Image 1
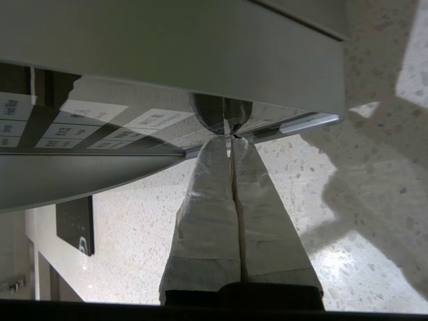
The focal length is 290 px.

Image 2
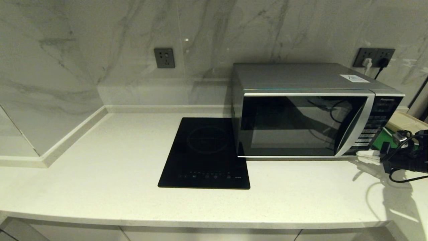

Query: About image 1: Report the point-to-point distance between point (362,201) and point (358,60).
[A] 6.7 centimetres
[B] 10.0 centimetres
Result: A
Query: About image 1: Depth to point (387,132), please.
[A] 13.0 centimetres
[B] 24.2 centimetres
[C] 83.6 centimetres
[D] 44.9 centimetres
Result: A
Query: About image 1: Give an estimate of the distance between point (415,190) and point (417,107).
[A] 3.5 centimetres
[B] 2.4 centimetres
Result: A
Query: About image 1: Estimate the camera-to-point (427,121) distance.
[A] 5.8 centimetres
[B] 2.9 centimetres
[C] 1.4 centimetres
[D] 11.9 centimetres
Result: D
